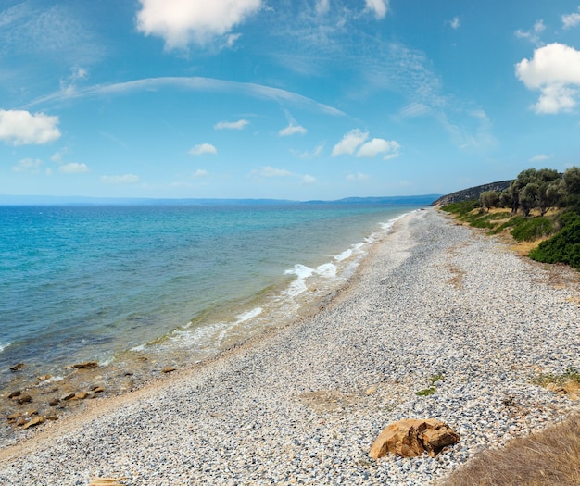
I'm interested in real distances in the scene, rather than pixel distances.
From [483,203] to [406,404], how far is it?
74.3 metres

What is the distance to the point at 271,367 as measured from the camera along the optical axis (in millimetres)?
15750

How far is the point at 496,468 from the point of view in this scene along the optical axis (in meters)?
6.21

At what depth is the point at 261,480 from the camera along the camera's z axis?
7.84 meters

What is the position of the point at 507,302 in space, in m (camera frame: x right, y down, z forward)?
(11.26, 3.07, 17.84)

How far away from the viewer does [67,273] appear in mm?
38406

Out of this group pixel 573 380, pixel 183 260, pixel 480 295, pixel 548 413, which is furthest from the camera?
pixel 183 260

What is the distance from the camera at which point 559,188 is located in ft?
133

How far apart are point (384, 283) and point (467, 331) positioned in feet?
41.5

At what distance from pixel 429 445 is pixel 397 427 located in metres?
0.83

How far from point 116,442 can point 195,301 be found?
1731 cm

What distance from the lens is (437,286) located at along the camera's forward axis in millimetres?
23469

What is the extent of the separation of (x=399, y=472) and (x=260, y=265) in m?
35.8

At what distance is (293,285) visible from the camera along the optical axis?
32.7m

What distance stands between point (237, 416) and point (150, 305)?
18257mm

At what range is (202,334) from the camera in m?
22.1

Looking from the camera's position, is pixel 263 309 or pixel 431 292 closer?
pixel 431 292

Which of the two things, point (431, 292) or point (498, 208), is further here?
point (498, 208)

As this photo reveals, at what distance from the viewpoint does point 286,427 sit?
400 inches

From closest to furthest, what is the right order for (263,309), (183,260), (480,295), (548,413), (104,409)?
(548,413) < (104,409) < (480,295) < (263,309) < (183,260)

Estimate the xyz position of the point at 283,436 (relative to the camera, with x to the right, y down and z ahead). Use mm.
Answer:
(-194, 5417, 9633)

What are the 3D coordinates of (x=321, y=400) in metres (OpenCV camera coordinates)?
(1.08, 5.33, 11.65)

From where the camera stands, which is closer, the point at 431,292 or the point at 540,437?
the point at 540,437
